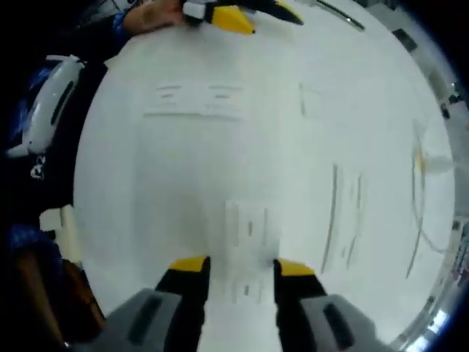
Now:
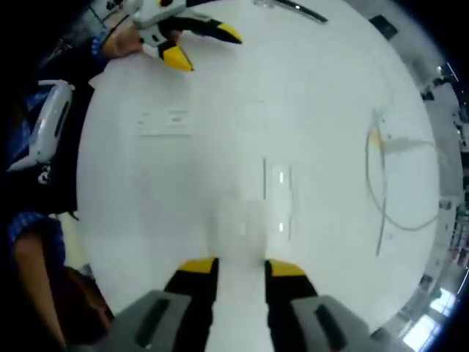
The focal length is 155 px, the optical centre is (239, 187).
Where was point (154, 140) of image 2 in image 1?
[180, 121]
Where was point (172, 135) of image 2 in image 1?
[208, 116]
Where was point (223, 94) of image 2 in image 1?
[279, 76]
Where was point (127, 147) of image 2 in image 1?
[139, 130]
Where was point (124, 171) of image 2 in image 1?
[130, 162]
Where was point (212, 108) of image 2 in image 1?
[267, 89]
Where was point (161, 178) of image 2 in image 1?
[187, 177]
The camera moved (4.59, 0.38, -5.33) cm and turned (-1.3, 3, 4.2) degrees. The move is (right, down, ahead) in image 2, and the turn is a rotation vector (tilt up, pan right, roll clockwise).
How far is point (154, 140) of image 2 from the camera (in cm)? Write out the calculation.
In image 1: (180, 121)
Lens distortion: too large to triangulate
Depth by eye ≈ 16.9 cm
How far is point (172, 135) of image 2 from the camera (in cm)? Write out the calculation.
In image 1: (208, 116)
Lens distortion: too large to triangulate
Depth by eye ≈ 17.0 cm
